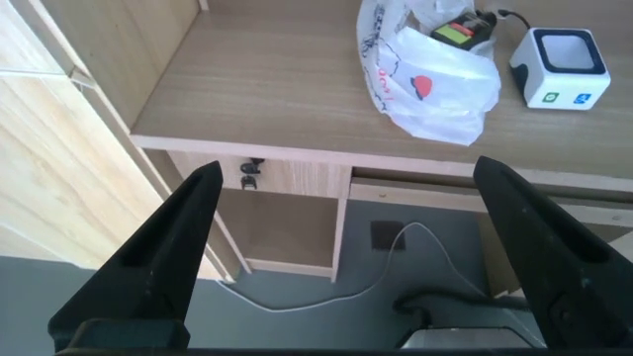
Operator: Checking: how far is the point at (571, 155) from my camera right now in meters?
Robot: 0.434
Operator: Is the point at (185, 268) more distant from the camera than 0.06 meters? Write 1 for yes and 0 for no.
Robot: 1
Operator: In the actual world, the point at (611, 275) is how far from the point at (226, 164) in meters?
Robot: 0.469
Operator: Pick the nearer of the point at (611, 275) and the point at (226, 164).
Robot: point at (611, 275)
